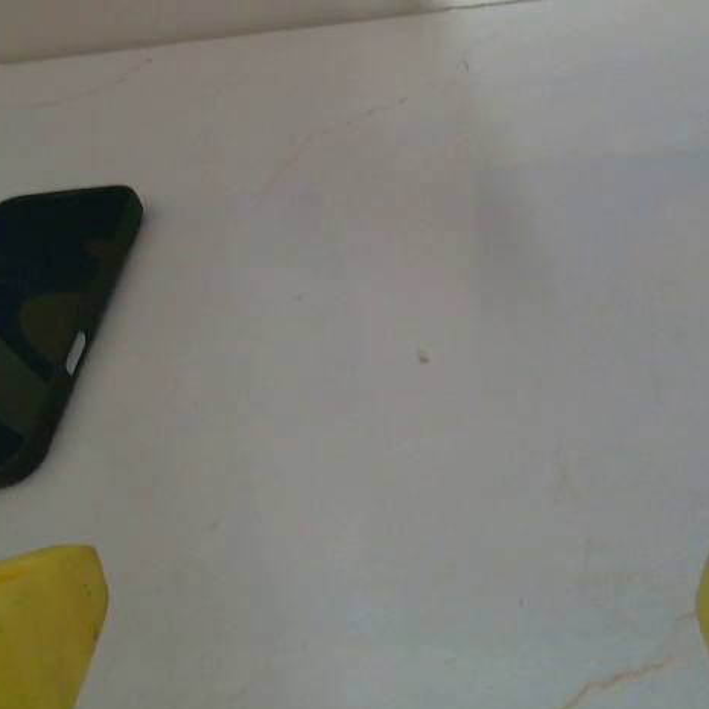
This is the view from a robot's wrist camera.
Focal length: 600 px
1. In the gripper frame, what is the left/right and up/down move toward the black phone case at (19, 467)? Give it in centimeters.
Left: 12.4 cm and down: 4.4 cm.
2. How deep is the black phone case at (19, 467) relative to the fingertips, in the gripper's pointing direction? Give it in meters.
~0.087 m.
